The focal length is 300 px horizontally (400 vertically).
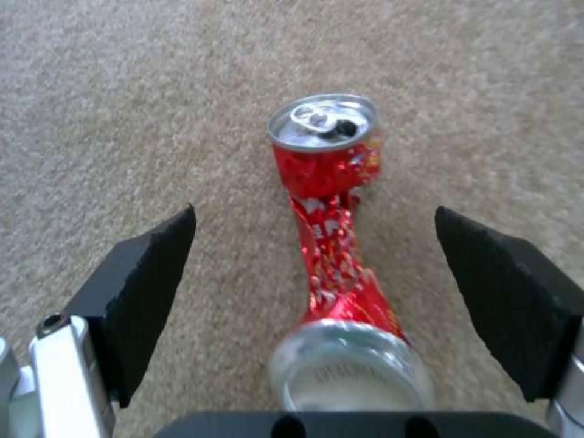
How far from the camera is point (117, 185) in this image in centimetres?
16.6

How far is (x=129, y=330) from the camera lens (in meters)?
0.078

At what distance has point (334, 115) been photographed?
0.138 m

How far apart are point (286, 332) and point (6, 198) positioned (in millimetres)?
172

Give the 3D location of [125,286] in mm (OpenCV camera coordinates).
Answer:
(-45, 14, 78)

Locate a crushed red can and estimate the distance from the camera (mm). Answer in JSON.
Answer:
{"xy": [328, 243], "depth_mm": 123}

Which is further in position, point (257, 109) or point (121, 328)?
point (257, 109)

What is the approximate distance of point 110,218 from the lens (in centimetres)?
16.0

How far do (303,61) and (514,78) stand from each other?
0.404 ft

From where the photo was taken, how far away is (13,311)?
0.481 feet

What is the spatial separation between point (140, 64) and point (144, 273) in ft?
0.501

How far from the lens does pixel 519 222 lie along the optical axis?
0.141 meters

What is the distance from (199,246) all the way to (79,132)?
4.05 inches

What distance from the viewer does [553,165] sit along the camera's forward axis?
5.87 inches

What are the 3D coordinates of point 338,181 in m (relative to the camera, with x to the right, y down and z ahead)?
(0.020, -0.012, 0.129)

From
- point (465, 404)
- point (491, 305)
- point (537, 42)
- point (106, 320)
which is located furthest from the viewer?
point (537, 42)

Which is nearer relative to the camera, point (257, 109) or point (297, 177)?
point (297, 177)

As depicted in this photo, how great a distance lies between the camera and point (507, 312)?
8.4cm
